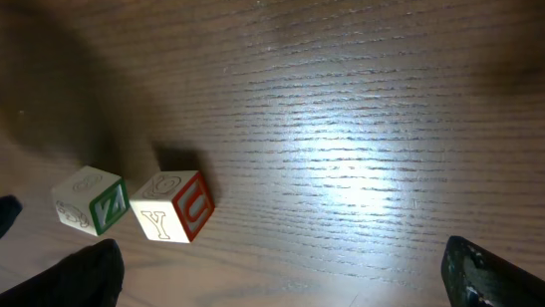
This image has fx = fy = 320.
Query: Roughly how far is pixel (362, 287) from pixel (391, 174) in the actual scene?
Result: around 8.1 centimeters
Query: Depth ordering question: pixel (331, 263) in front of pixel (453, 205) relative to the camera? (yes/no)
Result: no
Query: Length of the straight line joining pixel (453, 205) and pixel (331, 263)?
Result: around 7.7 centimeters
Query: What's the z-distance of pixel (291, 101) from the camera?
Result: around 14.6 centimeters
Query: How far is pixel (479, 190) from where the picture was taken?
Result: around 13.7 centimeters
Query: Range to pixel (391, 174)?
Result: around 14.7 centimeters
Query: How far off is pixel (362, 287) from whoever took this picture?
Result: around 19.0 centimeters
